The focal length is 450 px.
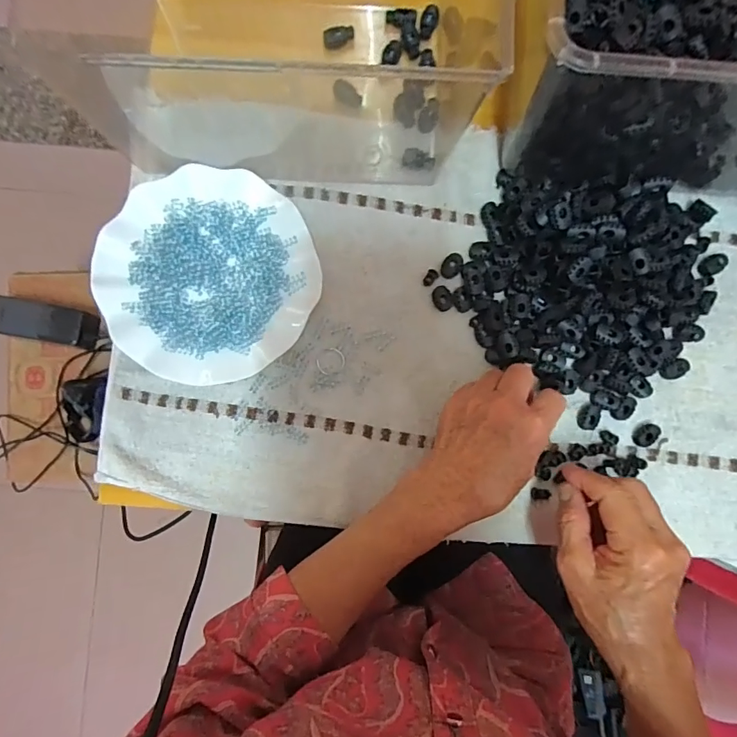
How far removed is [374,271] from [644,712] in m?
0.377

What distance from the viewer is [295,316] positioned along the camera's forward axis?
0.385m

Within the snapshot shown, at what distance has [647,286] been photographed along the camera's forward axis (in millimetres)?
389

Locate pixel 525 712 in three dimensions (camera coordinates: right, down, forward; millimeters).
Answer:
(114, 252, 316)

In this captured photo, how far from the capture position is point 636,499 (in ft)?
1.031

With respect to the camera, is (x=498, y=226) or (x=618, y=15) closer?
(x=618, y=15)

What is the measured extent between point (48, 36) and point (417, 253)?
1.030 meters

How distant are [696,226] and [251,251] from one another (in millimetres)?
389

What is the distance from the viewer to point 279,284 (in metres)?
0.393

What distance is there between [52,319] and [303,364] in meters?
0.538

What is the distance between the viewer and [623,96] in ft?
1.094

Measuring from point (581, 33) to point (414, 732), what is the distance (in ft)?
1.549

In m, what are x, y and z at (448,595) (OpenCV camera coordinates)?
(0.077, 0.225, 0.432)

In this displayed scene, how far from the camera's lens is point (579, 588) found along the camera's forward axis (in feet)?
1.009

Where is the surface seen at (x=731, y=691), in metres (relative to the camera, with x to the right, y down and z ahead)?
(0.676, 0.607, 0.834)

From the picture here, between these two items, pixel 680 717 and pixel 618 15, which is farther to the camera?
pixel 618 15

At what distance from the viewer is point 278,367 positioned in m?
0.393

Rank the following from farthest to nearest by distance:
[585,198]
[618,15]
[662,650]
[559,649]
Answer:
[559,649]
[585,198]
[618,15]
[662,650]

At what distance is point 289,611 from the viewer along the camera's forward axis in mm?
306

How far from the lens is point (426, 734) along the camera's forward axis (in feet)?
0.862

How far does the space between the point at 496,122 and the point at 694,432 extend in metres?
0.327

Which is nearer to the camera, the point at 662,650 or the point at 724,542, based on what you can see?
the point at 662,650

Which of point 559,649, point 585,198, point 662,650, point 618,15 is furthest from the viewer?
point 559,649
